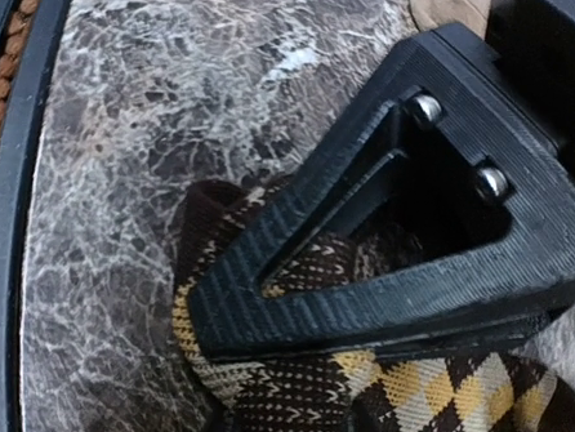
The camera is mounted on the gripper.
Measured from the camera, the argyle sock seen at (455, 408) is 5 inches away.
The z-distance from the camera to the spot at (10, 258) is 4 inches.
Between the spot at (30, 253) and the spot at (522, 191), the greater distance from the camera belongs to the spot at (30, 253).
In camera coordinates, the spot at (105, 350) has a depth of 4 inches.
The 3D distance between the spot at (522, 191) and the spot at (105, 350) comes to 4 inches.
Measured in 3D, the distance from the argyle sock seen at (455, 408) to the spot at (263, 45) is 5 inches.
From the viewpoint of this photo, the spot at (263, 45) is 6 inches away.
